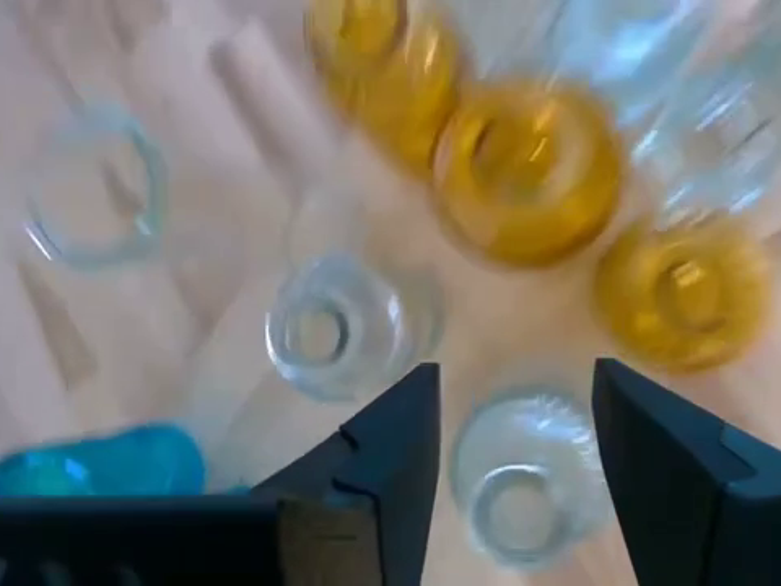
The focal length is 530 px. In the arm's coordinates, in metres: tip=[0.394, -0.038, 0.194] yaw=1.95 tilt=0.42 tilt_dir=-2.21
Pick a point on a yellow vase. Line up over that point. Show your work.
Yellow vase: at (680, 292)
Going straight down, the gripper lands at: (562, 328)
Gap right in the image ≈ 0.042 m
Gap up in the image ≈ 0.018 m
Image right, in the arm's axes = (cos(yaw), sin(yaw)) = (cos(1.95), sin(1.95)) = (-0.370, 0.929)
Image up, in the arm's axes = (-sin(yaw), cos(yaw)) = (-0.929, -0.370)
Move = gap right · image right + gap up · image up = 0.042 · (-0.370, 0.929) + 0.018 · (-0.929, -0.370) = (-0.032, 0.032) m
Target = tip + move = (0.394, -0.038) + (-0.032, 0.032) = (0.362, -0.006) m
Length of the move = √((-0.032)² + 0.032²) = 0.045 m
Already lined up (within 0.02 m)? 0.045 ≥ 0.02, so no
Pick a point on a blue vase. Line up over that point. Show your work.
Blue vase: at (142, 463)
Going straight down, the gripper lands at: (562, 328)
Gap right in the image ≈ -0.201 m
Gap up in the image ≈ -0.069 m
Image right, in the arm's axes = (cos(yaw), sin(yaw)) = (cos(1.95), sin(1.95)) = (-0.370, 0.929)
Image up, in the arm's axes = (-sin(yaw), cos(yaw)) = (-0.929, -0.370)
Move = gap right · image right + gap up · image up = -0.201 · (-0.370, 0.929) + (-0.069) · (-0.929, -0.370) = (0.138, -0.161) m
Target = tip + move = (0.394, -0.038) + (0.138, -0.161) = (0.532, -0.199) m
Length of the move = √(0.138² + (-0.161)²) = 0.212 m
Already lined up (within 0.02 m)? 0.212 ≥ 0.02, so no
